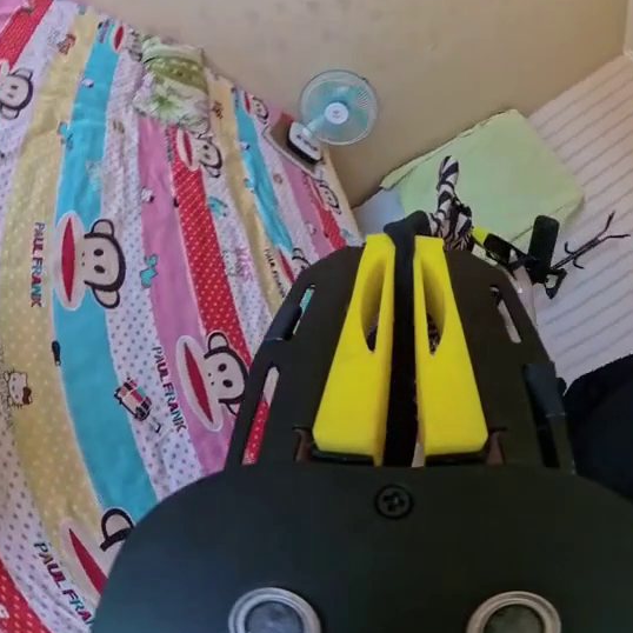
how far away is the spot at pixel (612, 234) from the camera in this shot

approximately 1.60 m

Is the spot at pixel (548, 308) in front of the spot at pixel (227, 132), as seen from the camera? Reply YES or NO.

NO

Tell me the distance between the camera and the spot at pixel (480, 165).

approximately 1.92 m

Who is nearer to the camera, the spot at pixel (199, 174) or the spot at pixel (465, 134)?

the spot at pixel (199, 174)

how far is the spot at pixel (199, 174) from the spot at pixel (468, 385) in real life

approximately 1.05 m

